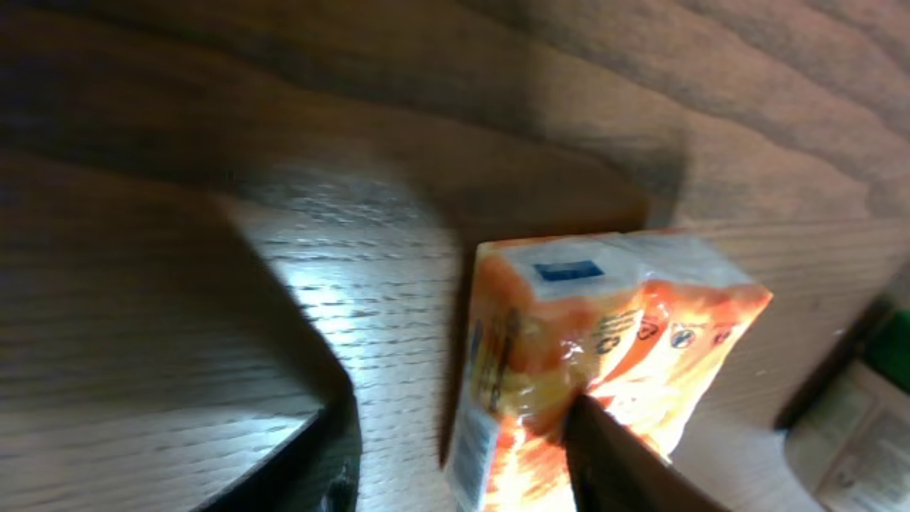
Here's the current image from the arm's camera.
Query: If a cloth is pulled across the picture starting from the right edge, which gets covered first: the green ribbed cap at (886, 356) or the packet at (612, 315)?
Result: The green ribbed cap
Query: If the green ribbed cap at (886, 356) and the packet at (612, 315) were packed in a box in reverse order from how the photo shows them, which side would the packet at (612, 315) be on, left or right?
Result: Right
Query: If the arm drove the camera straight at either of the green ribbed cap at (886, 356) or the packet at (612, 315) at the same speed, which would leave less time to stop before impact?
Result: The packet
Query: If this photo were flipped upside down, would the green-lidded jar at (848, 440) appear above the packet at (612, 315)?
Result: Yes
